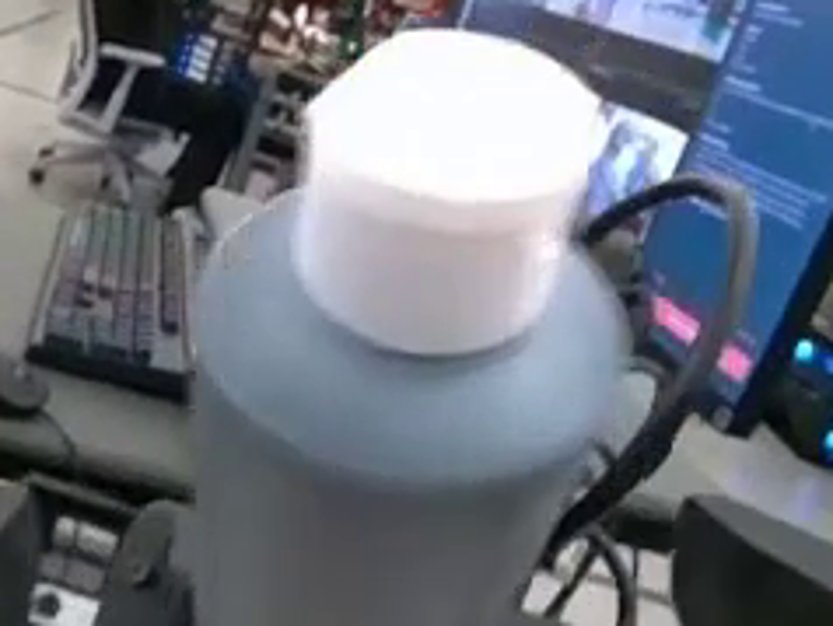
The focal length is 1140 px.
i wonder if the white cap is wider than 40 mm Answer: No
